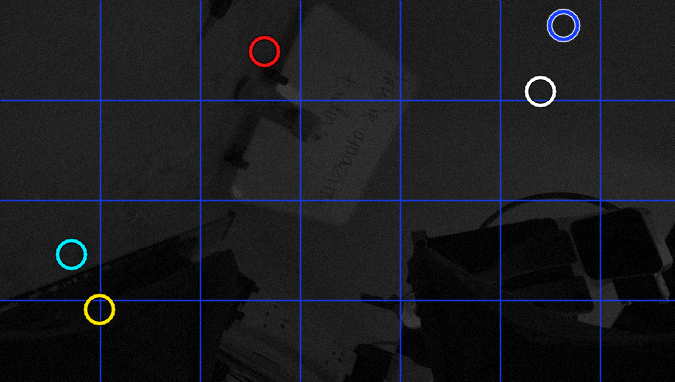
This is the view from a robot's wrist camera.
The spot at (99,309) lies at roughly 79 mm from the camera.
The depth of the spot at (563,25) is 747 mm.
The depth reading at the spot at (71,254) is 324 mm.
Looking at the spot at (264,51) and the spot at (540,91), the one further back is the spot at (540,91).
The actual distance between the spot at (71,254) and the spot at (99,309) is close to 320 mm.
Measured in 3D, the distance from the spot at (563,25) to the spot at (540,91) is 143 mm.
